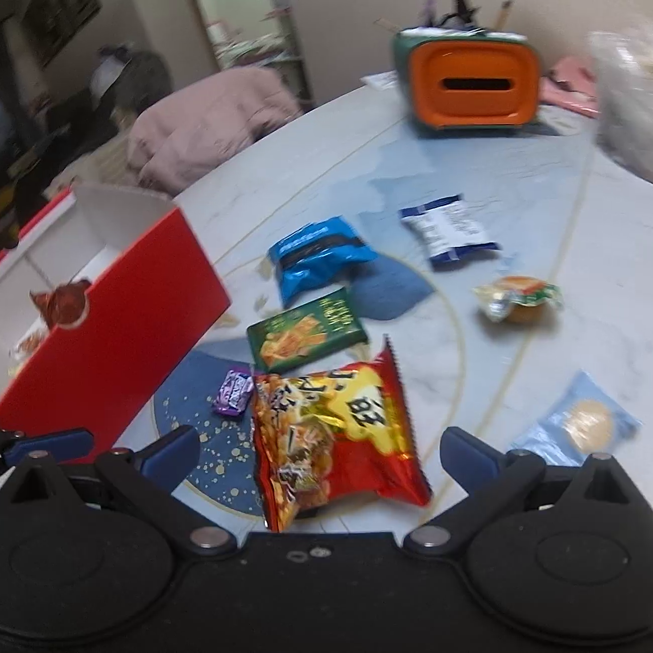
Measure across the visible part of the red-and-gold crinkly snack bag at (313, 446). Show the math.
Real span ≈ 8.2 cm
Edges: (257, 462), (409, 420)
Span in pixels = √((409 − 257)² + (462 − 420)²) = 158 px
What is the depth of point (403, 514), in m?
0.197
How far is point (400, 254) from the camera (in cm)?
31.9
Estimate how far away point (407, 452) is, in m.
0.178
